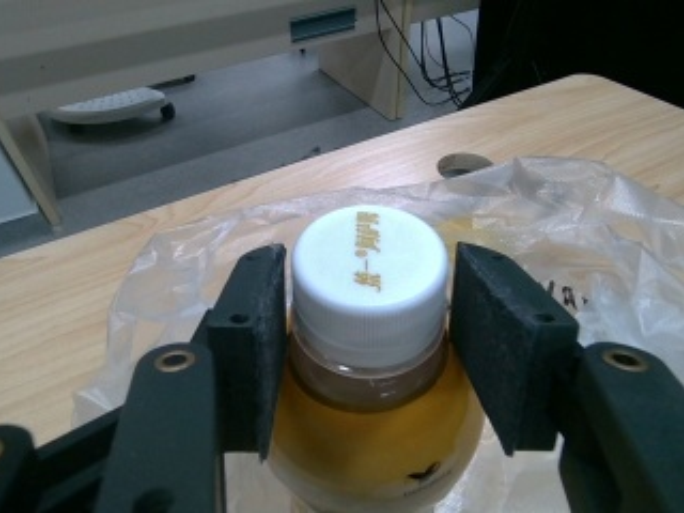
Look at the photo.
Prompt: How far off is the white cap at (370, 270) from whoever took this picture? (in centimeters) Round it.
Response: 7cm from the camera.

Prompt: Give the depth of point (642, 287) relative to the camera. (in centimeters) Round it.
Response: It's roughly 24cm from the lens.

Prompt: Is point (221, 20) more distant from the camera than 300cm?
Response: no

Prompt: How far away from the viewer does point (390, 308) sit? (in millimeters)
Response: Its depth is about 69mm.

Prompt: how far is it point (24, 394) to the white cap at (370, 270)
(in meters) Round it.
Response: The distance is about 0.26m.

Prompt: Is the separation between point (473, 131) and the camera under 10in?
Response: no

